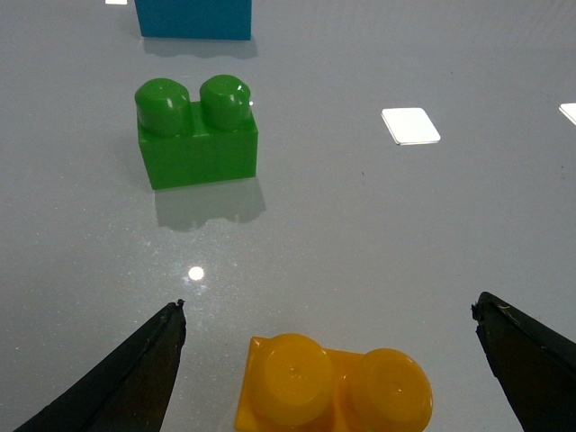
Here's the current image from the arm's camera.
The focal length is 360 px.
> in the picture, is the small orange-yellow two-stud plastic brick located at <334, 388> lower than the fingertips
yes
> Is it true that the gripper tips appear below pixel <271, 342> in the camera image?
no
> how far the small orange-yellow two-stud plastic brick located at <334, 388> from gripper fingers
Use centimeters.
3.4
